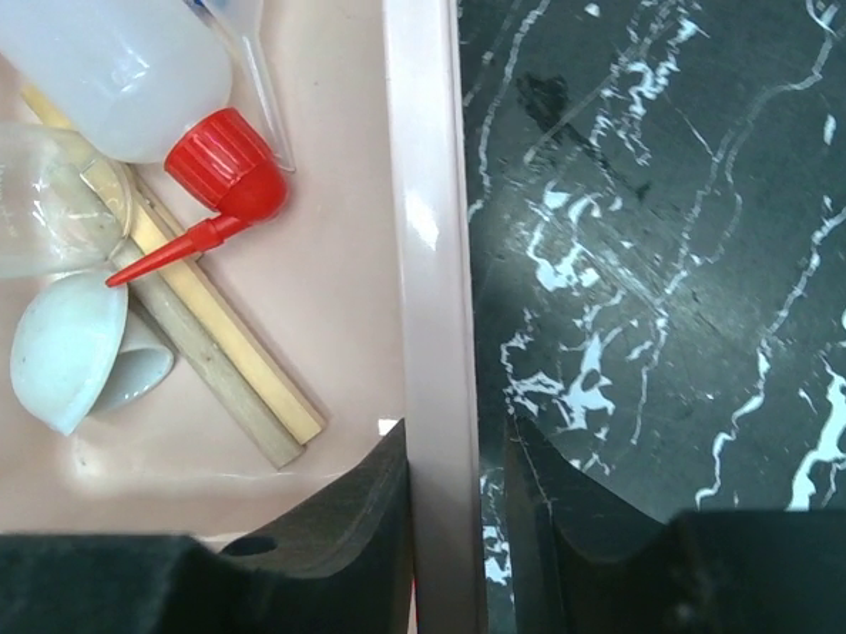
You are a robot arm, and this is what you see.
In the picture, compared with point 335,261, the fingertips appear lower.
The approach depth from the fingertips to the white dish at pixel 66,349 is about 5.5 cm.
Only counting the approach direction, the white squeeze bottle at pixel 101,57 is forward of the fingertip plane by 11.2 cm.
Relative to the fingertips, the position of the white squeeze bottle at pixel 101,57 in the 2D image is higher.
